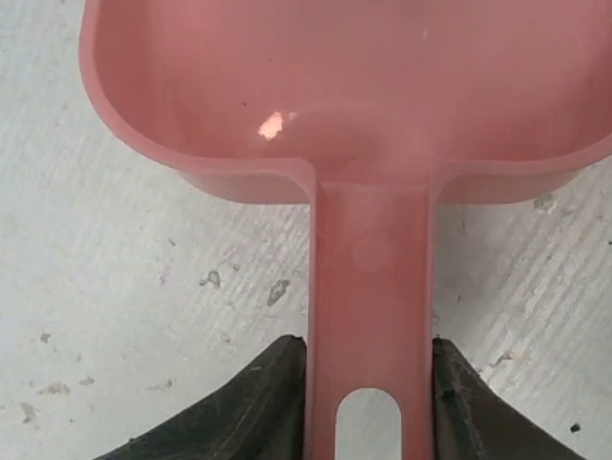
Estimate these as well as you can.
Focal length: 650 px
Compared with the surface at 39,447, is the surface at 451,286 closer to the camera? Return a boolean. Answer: True
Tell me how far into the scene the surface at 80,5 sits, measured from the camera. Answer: 23.1 centimetres
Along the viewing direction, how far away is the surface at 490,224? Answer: 21.0 centimetres
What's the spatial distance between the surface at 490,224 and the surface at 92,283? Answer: 14.5 centimetres
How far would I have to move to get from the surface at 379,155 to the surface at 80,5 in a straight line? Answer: 12.4 centimetres
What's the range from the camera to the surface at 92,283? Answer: 24.7 centimetres
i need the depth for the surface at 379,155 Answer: 17.1 centimetres
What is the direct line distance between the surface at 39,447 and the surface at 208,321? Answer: 9.1 centimetres
